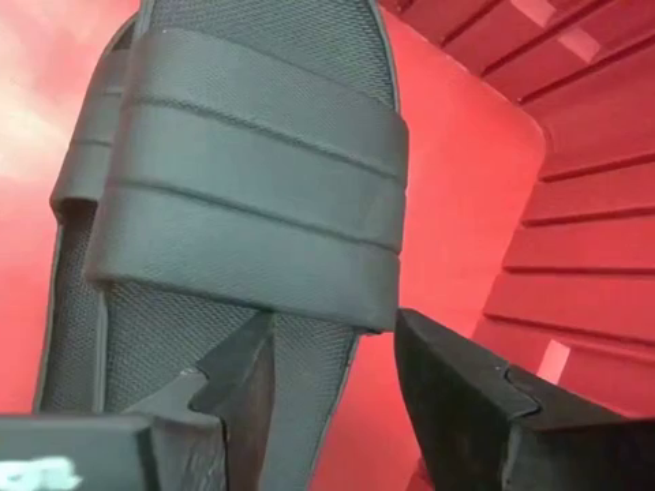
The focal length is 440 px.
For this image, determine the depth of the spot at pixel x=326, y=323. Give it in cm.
About 10.8 cm.

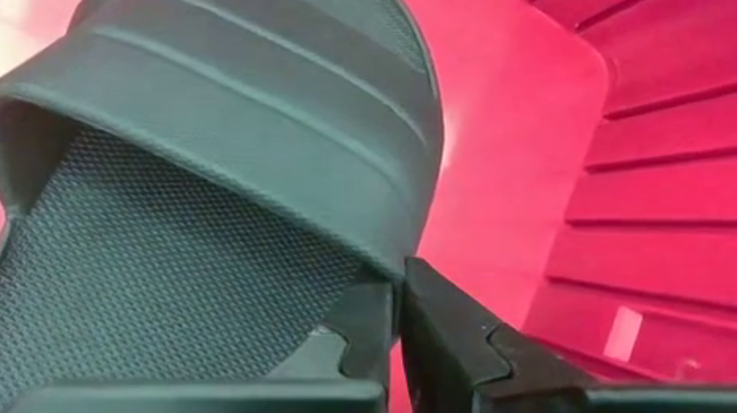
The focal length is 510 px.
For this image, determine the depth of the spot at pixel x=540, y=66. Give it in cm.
About 27.0 cm.

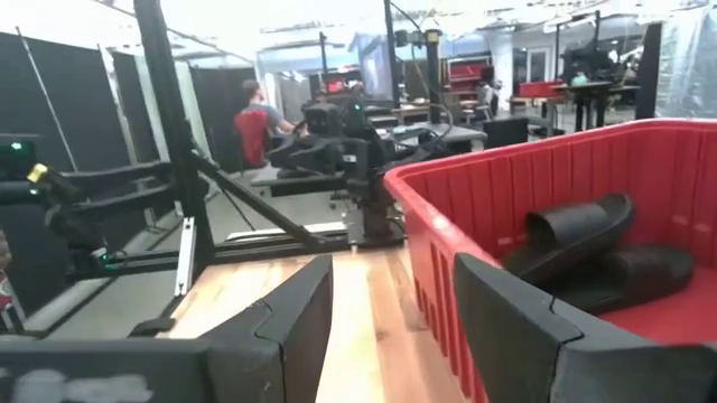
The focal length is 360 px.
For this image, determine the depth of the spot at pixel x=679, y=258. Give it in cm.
About 48.3 cm.

